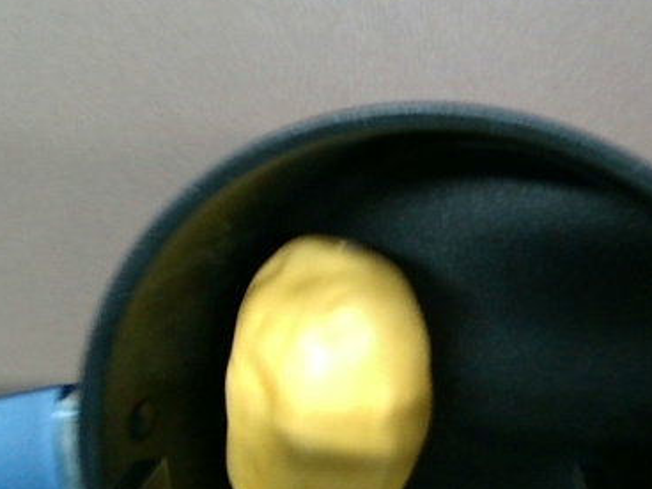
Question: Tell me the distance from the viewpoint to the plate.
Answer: Not visible

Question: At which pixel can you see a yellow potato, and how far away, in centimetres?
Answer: (326, 387), 17.9 cm

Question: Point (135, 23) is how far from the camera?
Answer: 24.6 cm

